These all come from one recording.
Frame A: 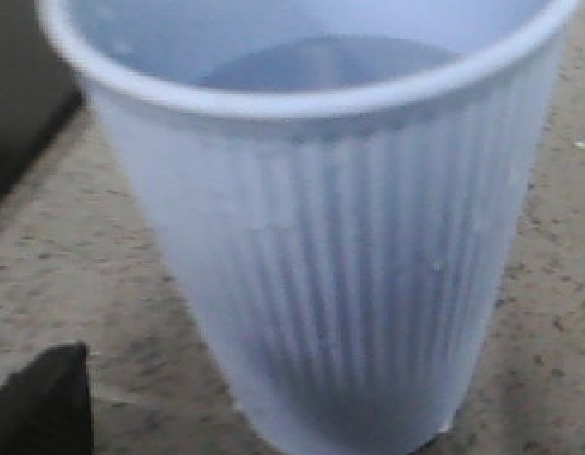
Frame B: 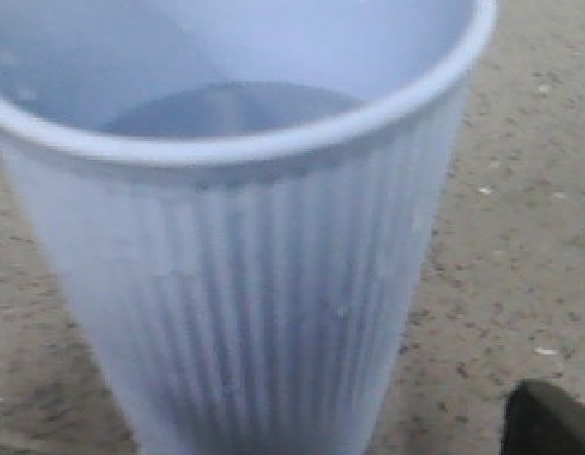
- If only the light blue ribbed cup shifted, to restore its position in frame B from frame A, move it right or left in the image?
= left
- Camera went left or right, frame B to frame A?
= left
